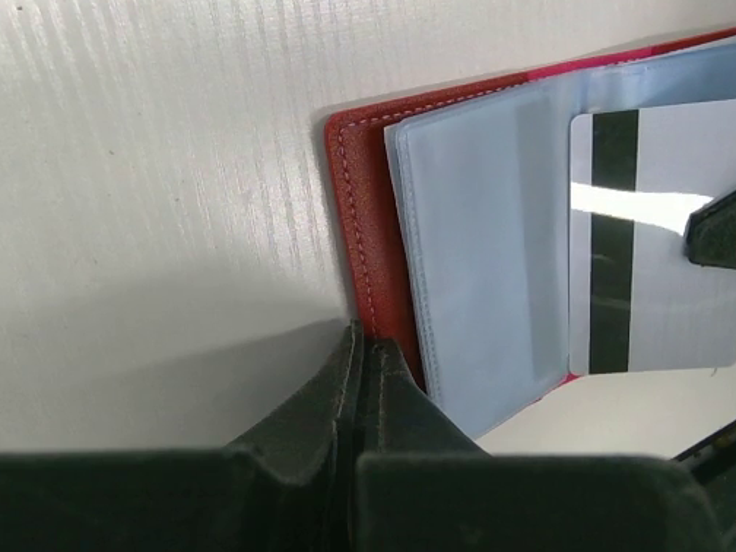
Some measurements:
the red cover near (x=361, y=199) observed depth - 13.7 centimetres
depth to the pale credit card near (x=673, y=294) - 17.2 centimetres
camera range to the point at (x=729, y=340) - 17.7 centimetres
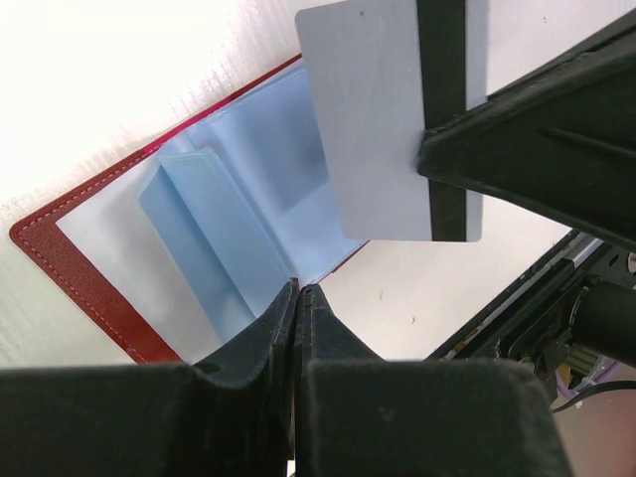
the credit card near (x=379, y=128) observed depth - 12.5 centimetres
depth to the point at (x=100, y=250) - 16.1 centimetres
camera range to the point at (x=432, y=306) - 26.7 centimetres
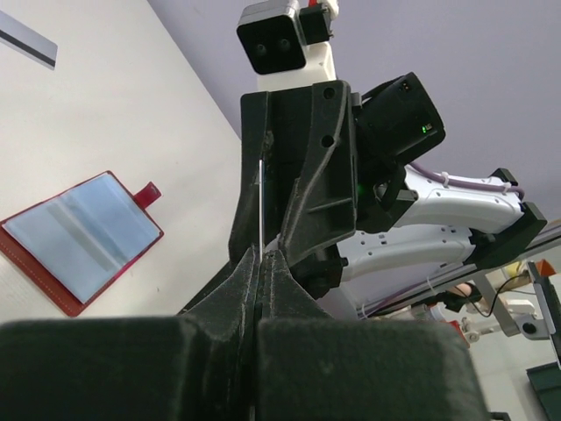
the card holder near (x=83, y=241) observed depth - 34.1 centimetres
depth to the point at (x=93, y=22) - 54.0 centimetres
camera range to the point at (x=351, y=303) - 82.1 centimetres
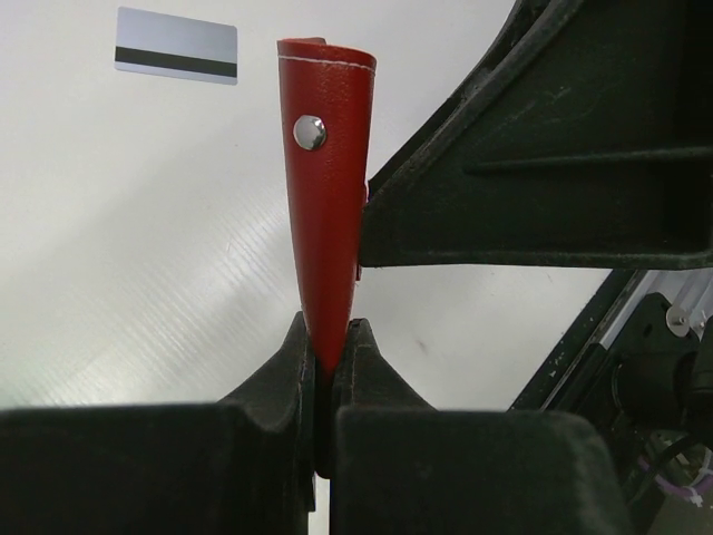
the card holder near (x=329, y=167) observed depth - 8.4 centimetres
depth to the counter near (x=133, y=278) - 28.3 centimetres
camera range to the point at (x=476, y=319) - 35.5 centimetres
